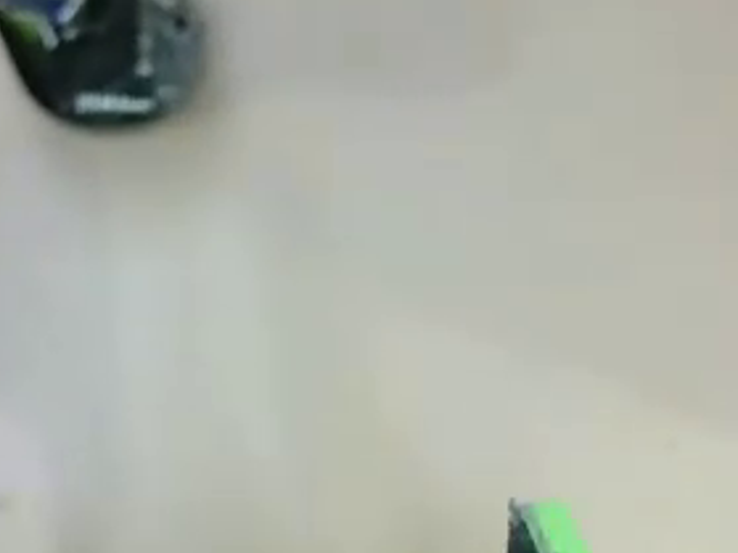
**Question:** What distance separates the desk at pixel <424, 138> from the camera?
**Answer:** 30.7 cm

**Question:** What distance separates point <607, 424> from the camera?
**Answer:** 29.6 cm

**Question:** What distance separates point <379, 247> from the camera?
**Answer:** 29.6 cm

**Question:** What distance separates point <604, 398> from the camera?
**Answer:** 29.8 cm

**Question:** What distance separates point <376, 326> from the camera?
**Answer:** 29.0 cm

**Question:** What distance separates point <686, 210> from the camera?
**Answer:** 31.9 cm

